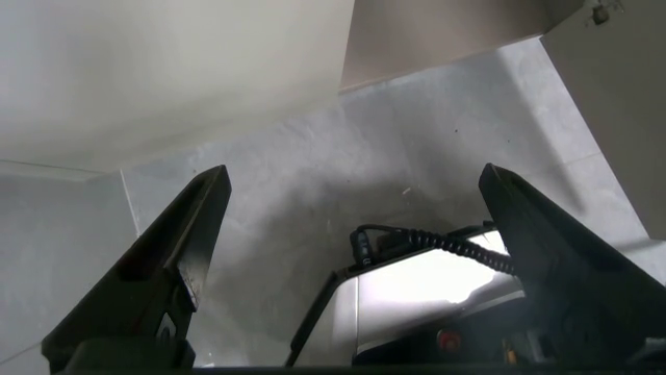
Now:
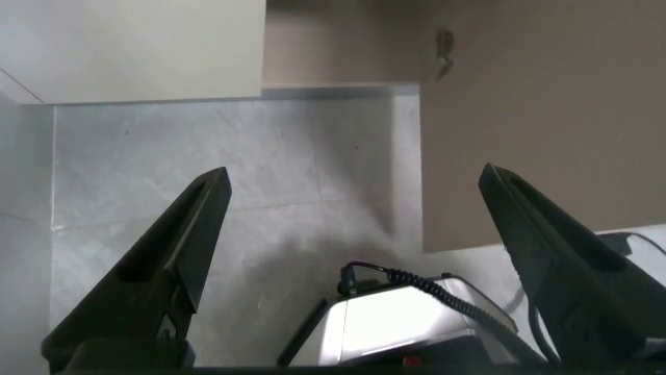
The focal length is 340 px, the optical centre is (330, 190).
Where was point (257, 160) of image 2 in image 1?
[341, 172]
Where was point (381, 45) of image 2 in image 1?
out of view
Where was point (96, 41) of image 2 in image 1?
[137, 120]
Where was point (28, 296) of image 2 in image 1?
hidden
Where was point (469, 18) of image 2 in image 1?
out of view
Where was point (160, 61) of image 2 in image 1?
[216, 112]
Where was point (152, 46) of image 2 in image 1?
[203, 104]
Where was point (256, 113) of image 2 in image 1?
[329, 113]
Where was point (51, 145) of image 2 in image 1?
[124, 204]
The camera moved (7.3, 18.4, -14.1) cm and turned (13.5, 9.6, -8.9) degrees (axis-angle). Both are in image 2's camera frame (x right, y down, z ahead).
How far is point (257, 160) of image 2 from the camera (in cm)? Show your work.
Match in image 1: (341, 172)
Lens distortion: small
With the camera's turn undone = (341, 172) rotated by (-13.5, -9.6, 8.9) degrees = (280, 250)
Disparity in y = 250 - 160 = 90 px
Pixels from centre = 250 - 190 = 60 px
Depth = (focal length * move down - pixels from centre * move ahead) / disparity = (340 * 18.4 - 60 * (-14.1)) / 90 = (6256 - (-846)) / 90 = 7102 / 90 = 78.9 cm
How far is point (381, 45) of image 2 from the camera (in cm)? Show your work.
Match in image 1: out of view, so can't triangulate
Depth by eye: about 80.0 cm
